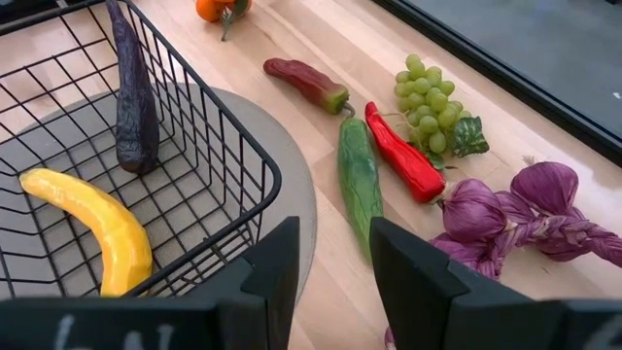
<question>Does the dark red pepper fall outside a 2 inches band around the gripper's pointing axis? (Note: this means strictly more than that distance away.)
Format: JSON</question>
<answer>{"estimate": false}</answer>
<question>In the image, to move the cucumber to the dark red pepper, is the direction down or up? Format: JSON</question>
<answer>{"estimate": "up"}</answer>
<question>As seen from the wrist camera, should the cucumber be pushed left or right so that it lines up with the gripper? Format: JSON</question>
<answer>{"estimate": "left"}</answer>
